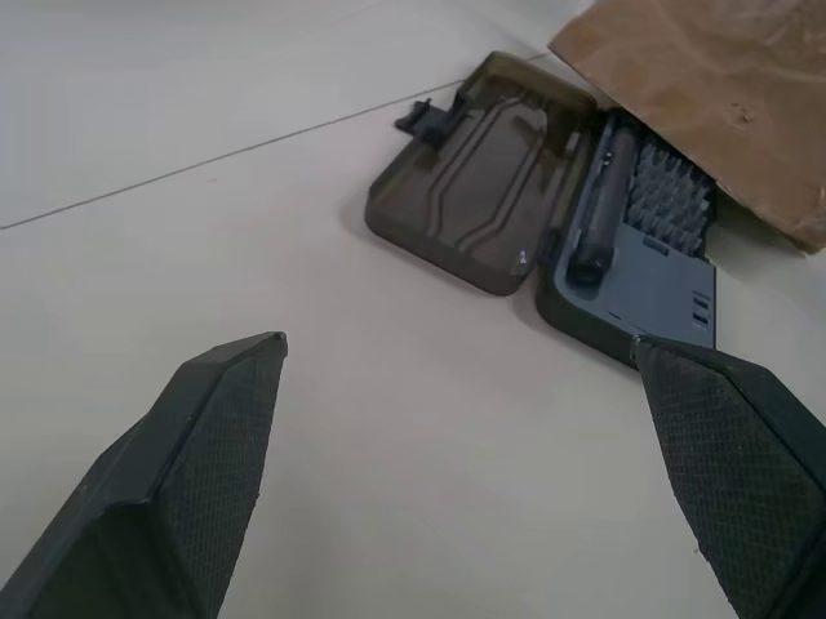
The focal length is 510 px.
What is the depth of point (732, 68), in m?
0.30
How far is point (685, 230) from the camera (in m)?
0.26
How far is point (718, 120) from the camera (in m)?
0.29
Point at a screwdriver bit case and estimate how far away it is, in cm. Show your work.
Location: (520, 179)
Endpoints: (399, 120), (714, 284)
Span in pixels = √((714 − 399)² + (284 − 120)²) = 355 px
Physical span ≈ 18.2 cm
Distance from the camera = focal length × physical span ÷ span in pixels = 510 × 18.2 ÷ 355 = 26.1 cm
